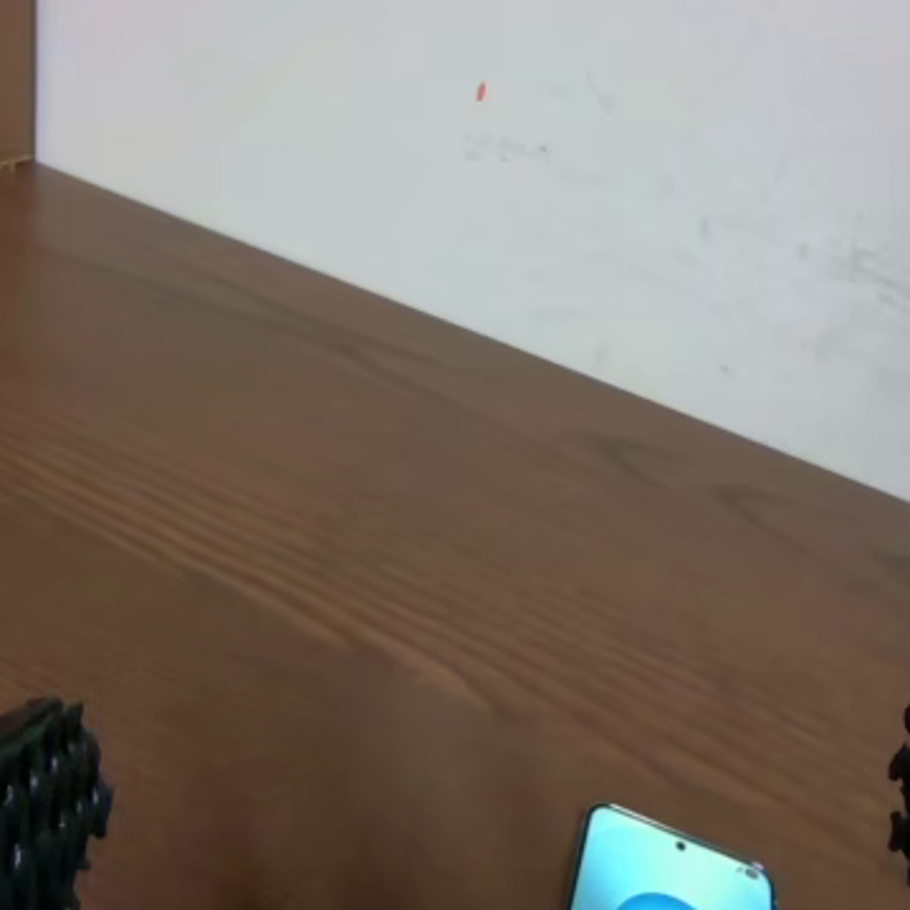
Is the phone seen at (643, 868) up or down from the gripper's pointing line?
For pointing at the phone seen at (643, 868), the required vertical shift in the gripper's frame is down.
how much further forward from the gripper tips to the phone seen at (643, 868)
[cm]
The approach-axis offset between the TCP and the phone seen at (643, 868) is 11.4 centimetres.
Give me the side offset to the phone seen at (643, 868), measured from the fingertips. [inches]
The left/right displacement of the phone seen at (643, 868) relative to the tool tip is 1.7 inches right.
